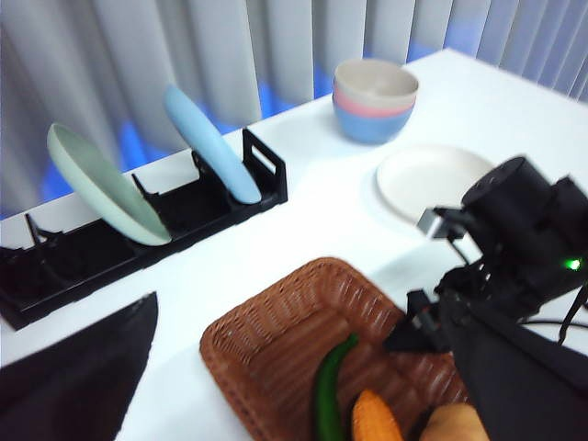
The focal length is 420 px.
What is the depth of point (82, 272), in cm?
55.2
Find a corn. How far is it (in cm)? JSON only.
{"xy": [377, 417], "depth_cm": 38.4}
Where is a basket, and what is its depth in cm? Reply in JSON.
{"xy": [266, 348], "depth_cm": 47.8}
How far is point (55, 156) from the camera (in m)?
0.463
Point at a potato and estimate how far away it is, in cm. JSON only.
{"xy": [455, 424], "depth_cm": 35.4}
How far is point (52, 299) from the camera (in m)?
0.527
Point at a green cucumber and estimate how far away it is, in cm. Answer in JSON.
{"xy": [330, 391], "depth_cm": 41.8}
